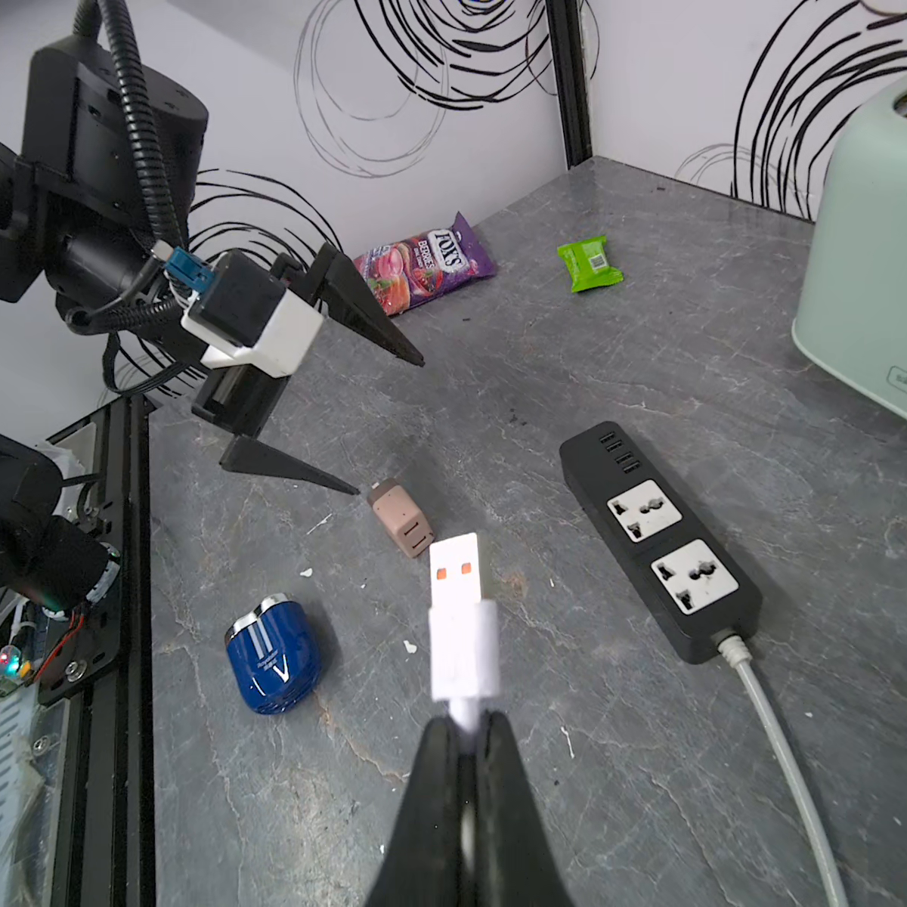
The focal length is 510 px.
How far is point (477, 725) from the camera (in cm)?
8.8
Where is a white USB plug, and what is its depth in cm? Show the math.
Pixel: (462, 612)
Opposite edges: (431, 643), (497, 640)
Size in pixels = sqrt((497 - 431)^2 + (643 - 640)^2) = 66 px
Physical size ≈ 1.3 cm
Distance from the camera = focal length * physical size / size in pixels = 510 * 1.3 / 66 = 10.0 cm
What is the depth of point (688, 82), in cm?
58.2
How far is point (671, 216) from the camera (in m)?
0.579
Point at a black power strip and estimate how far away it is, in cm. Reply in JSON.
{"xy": [699, 593], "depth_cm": 28.1}
